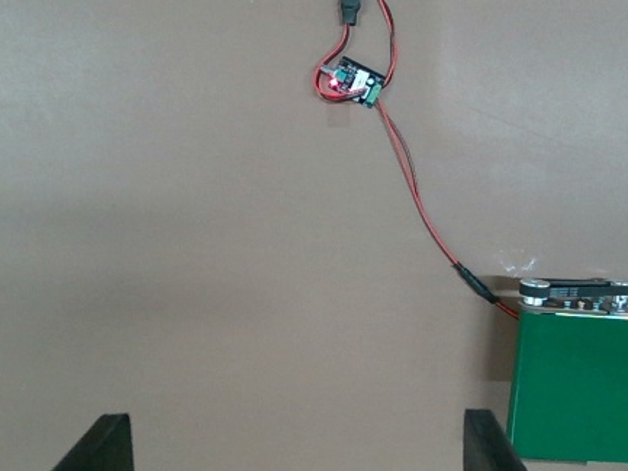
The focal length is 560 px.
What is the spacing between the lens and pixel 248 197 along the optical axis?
1.931 ft

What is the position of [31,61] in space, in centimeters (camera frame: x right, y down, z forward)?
(-28.5, -17.6, 56.8)

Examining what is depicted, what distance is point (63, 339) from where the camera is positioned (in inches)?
24.24

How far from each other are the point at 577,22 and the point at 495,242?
0.241m

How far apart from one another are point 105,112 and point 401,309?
37.0 cm

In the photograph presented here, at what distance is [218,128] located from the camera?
22.72 inches

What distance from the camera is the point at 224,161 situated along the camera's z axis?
1.912ft

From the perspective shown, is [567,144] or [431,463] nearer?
[567,144]

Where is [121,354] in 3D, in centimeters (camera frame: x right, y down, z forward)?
(-20.7, 12.7, 61.7)

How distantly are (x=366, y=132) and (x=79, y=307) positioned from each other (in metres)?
0.356

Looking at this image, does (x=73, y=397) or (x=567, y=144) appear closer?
(x=567, y=144)

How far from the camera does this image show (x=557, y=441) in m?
0.553

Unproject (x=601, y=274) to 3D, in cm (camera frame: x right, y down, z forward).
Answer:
(31.0, 4.2, 59.5)

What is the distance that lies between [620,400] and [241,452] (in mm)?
399

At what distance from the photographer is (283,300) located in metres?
0.606

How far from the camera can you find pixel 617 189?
0.579 metres

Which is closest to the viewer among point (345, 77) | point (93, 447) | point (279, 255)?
point (93, 447)

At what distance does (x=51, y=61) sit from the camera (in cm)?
56.8

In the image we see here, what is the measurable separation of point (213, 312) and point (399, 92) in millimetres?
303

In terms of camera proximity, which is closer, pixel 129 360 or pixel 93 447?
pixel 93 447

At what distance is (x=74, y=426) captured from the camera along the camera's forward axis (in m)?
0.631

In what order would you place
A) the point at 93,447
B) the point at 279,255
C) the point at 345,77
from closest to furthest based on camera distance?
the point at 93,447 < the point at 345,77 < the point at 279,255

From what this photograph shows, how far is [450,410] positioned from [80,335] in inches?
16.14
